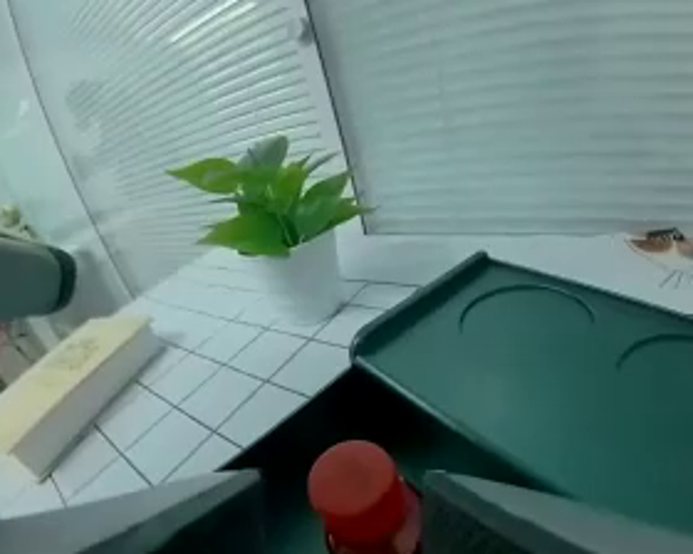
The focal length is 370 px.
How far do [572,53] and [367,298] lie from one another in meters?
0.38

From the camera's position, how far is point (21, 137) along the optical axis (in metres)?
1.21

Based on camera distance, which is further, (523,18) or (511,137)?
(511,137)

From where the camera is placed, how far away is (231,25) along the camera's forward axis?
547 millimetres

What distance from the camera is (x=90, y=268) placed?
142.6 cm

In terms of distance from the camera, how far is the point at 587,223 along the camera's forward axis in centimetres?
44.8

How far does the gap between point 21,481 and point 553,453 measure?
464mm

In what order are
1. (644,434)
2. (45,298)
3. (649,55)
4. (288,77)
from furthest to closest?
(288,77) > (649,55) > (644,434) > (45,298)

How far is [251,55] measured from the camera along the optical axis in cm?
56.0

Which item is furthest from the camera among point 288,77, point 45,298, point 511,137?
point 288,77

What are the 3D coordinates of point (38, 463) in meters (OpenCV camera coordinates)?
(-0.300, 0.180, 0.275)

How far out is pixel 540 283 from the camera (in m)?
0.25

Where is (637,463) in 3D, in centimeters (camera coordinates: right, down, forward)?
(12.5, 7.9, 12.6)

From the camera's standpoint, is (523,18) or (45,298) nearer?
(45,298)

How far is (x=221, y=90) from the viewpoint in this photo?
626mm

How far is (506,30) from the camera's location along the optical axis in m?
0.39

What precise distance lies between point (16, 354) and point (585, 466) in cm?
248.9

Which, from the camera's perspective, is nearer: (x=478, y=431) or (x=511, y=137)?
(x=478, y=431)

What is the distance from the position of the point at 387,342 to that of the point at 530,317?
0.307 feet

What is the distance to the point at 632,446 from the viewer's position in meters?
0.13

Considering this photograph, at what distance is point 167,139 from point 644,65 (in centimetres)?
86.2

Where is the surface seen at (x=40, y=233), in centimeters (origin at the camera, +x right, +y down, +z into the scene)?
(-159.0, -23.8, 161.5)

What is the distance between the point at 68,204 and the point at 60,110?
41.2 cm
